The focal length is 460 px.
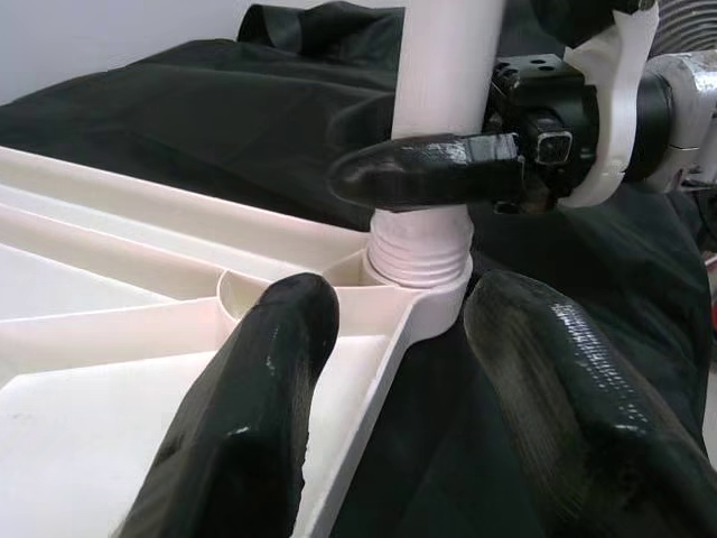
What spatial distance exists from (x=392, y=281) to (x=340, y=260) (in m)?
0.030

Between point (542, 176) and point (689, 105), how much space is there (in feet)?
0.213

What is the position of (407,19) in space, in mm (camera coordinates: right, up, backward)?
(18, 97, -175)

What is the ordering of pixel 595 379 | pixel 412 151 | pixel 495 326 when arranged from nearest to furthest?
pixel 595 379, pixel 495 326, pixel 412 151

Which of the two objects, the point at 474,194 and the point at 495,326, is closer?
the point at 495,326

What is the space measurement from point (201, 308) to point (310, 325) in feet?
0.463

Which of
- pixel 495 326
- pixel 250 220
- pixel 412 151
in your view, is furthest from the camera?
pixel 250 220

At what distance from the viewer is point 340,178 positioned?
17.6 cm

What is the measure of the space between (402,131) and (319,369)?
0.425 ft

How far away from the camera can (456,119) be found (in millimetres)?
182

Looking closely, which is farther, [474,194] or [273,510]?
[474,194]

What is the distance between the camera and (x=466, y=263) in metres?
0.237

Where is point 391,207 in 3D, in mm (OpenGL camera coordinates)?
(12, 25, -184)

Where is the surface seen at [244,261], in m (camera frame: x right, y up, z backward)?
(-0.065, 0.005, -0.256)

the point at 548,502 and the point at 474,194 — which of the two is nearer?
the point at 548,502

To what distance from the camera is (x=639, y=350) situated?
0.837ft

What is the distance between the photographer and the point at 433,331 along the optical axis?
0.797 ft

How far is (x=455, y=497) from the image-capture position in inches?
7.49

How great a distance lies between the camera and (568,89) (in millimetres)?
178

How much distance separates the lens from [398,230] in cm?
21.8

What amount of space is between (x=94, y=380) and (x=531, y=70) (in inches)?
9.20

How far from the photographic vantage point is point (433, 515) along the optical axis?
18.5cm

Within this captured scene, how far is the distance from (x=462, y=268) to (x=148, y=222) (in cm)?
19.2
